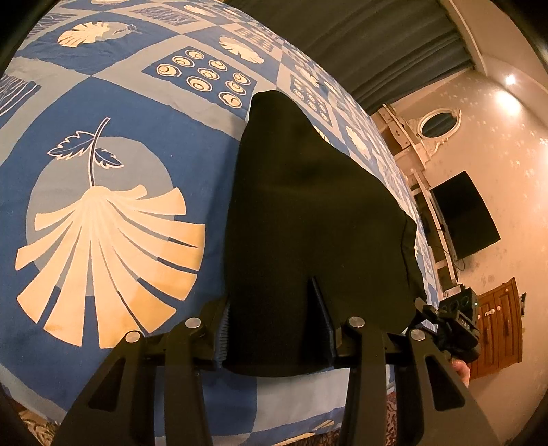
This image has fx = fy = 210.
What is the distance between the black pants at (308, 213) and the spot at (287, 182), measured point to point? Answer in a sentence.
It comes to 2.7 centimetres.

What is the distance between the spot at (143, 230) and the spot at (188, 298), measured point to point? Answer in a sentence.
It comes to 4.7 centimetres.

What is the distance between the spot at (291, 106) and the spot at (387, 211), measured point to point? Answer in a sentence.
It comes to 16.8 centimetres.

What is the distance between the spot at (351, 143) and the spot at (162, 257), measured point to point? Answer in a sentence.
It comes to 55.6 centimetres.

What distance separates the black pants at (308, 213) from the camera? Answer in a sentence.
The camera is 14.2 centimetres from the black pants at (308, 213).

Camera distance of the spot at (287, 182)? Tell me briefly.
Estimated at 14.6 centimetres.

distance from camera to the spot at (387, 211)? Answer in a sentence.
It's 23.5 centimetres away.

